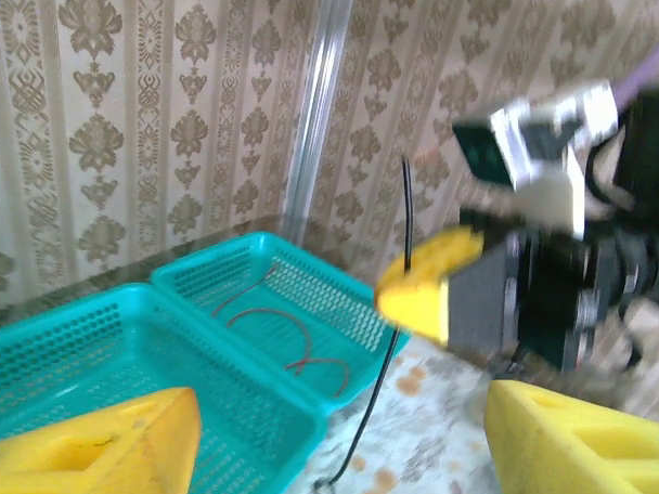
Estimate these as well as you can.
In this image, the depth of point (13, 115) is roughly 433 mm.
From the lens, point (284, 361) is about 669 mm away.
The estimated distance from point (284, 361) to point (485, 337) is 496 mm.
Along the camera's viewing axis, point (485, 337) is 215 mm out.
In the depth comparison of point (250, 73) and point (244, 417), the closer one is point (244, 417).
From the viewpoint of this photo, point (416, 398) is 664 mm away.
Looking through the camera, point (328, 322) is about 758 mm away.
